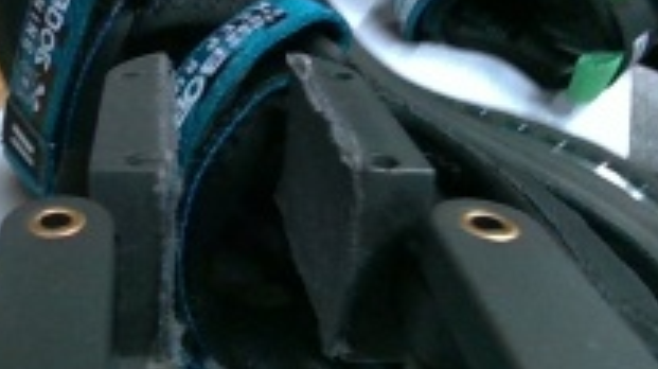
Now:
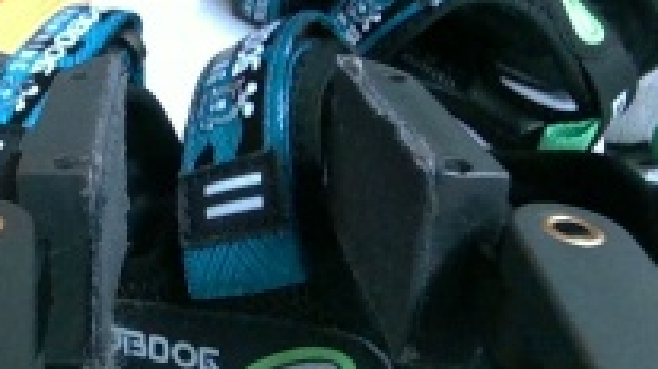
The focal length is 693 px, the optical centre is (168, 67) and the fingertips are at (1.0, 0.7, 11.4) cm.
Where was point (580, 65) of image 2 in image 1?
[609, 10]
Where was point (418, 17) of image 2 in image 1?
out of view
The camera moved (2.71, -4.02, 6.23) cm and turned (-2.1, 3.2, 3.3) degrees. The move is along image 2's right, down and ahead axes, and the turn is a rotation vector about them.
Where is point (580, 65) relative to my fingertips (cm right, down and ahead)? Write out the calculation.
Match in image 1: (609, 10)
Lens distortion: small
With the camera's turn undone = (609, 10) rotated by (2.1, -3.2, -3.3) degrees = (554, -37)
Parallax in y = -37 − 65 = -102 px
Pixels from centre = -37 − 67 = -104 px
Depth = (focal length × move down − pixels from centre × move ahead) ÷ parallax = (693 × (-4.02) − (-104) × 6.23) ÷ (-102) = (-2785.86 − (-647.92)) ÷ (-102) = -2137.94 ÷ (-102) = 21.0 cm
Right of the camera = (x − centre x) × depth ÷ focal length = (580 − 168) × 21.0 ÷ 693 = 12.5 cm
Down from the camera = (y − centre y) × depth ÷ focal length = (65 − 67) × 21.0 ÷ 693 = -0.1 cm
Offset = (right, down, depth) − fingertips = (12.5, -0.1, 21.0) − (1.0, 0.7, 11.4) = (11.5, -0.8, 9.6) cm
Between the fingers? no
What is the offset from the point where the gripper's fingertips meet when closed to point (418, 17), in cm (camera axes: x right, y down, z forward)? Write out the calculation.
Match in image 1: out of view, so can't triangulate
Depth by eye ≈ 21.2 cm
Right of the camera = (x − centre x) × depth ÷ focal length = (418 − 168) × 21.2 ÷ 693 = 7.6 cm
Down from the camera = (y − centre y) × depth ÷ focal length = (17 − 67) × 21.2 ÷ 693 = -1.5 cm
Offset = (right, down, depth) − fingertips = (7.6, -1.5, 21.2) − (1.0, 0.7, 11.4) = (6.6, -2.2, 9.8) cm
Between the fingers? no
